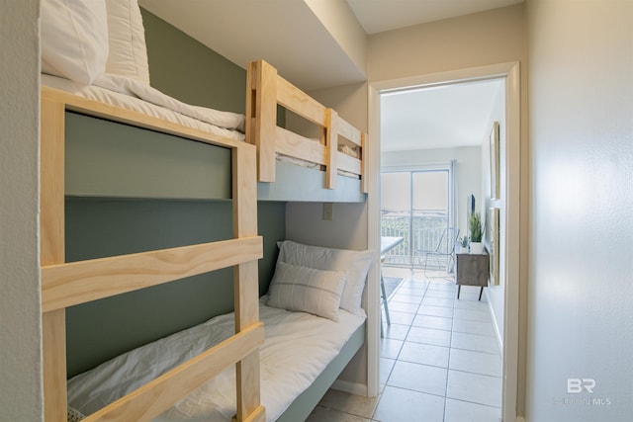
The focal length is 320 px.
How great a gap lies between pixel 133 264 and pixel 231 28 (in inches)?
54.6

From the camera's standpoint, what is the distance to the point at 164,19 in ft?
5.01

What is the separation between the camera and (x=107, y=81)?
0.71 m

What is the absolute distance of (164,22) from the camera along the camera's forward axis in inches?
60.5

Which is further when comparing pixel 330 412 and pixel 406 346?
pixel 406 346

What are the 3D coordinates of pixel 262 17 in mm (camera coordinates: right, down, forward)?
(-253, -910, 1486)

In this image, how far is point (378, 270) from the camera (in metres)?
2.22

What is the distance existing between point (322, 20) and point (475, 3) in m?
0.97

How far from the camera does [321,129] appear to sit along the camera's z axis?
1597mm

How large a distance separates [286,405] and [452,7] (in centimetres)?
223

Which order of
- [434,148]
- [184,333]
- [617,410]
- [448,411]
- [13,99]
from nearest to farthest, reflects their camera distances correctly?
[13,99] → [617,410] → [184,333] → [448,411] → [434,148]

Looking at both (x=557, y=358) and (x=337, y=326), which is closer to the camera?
(x=557, y=358)

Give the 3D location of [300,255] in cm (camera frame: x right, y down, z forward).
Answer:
(-12, 32, 226)

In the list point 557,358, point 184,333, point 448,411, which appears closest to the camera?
point 557,358

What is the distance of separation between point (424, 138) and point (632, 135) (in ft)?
16.2

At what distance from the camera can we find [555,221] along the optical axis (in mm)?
1285

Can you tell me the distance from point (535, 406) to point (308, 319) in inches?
48.2

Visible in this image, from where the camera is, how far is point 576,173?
1049 mm

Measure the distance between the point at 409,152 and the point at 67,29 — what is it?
647 cm

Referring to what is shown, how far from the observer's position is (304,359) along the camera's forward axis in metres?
1.42

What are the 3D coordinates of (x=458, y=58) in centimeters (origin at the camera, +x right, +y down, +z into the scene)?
(87, -94, 195)

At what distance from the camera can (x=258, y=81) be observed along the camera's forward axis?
1097 millimetres

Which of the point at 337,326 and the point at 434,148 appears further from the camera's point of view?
the point at 434,148
